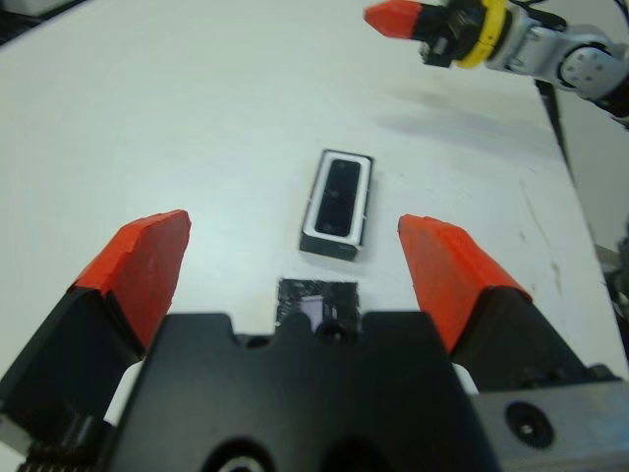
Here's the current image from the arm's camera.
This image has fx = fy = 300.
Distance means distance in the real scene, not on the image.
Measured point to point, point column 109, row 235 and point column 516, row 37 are 41 cm apart.
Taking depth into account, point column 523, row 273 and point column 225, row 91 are 36 cm apart.
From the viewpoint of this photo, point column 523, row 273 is 23 cm away.
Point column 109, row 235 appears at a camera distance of 24 cm.
